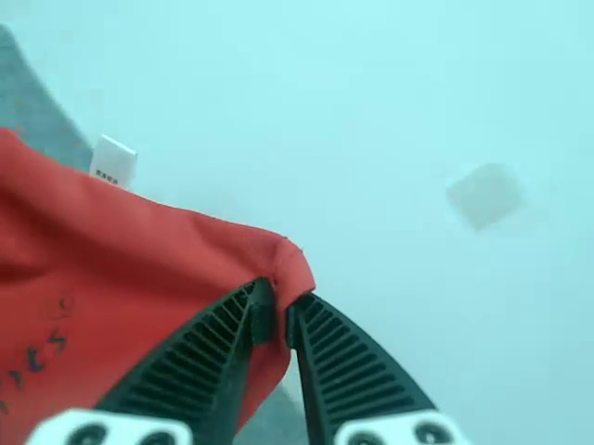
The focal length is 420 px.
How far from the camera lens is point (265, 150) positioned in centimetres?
55.5

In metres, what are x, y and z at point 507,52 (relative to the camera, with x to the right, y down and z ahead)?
(0.225, -0.191, 0.470)

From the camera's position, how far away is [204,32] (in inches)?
21.35

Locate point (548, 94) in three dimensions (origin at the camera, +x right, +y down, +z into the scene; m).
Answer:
(0.271, -0.144, 0.469)

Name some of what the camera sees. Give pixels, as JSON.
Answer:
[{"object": "red shirt", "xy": [110, 270]}]

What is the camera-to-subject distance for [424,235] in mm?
530

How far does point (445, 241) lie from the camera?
0.525 metres

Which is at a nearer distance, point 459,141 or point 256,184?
point 459,141

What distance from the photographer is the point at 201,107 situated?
0.570 meters

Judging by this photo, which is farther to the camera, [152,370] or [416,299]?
[416,299]

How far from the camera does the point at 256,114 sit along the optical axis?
1.795 feet

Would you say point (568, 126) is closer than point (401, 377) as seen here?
No

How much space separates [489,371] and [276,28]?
50.6 cm

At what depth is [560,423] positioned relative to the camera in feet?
1.688

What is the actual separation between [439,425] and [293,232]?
19.53 inches

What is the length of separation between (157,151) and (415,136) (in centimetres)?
36.1

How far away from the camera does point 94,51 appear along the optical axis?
0.598 m

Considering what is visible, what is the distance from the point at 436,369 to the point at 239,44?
0.494 meters
